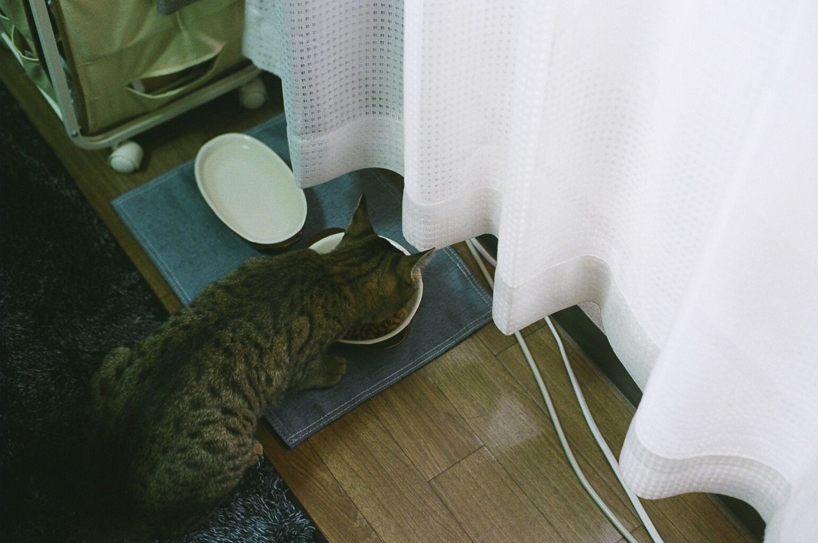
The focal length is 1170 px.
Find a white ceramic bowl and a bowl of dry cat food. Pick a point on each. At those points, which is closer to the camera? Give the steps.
White ceramic bowl: at (251, 190), depth: about 138.9 cm
Bowl of dry cat food: at (385, 327), depth: about 126.0 cm
Depths: 126.0 < 138.9
Closer to the camera: bowl of dry cat food
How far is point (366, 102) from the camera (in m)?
1.22
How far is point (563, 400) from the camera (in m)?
1.25
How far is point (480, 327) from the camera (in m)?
1.30
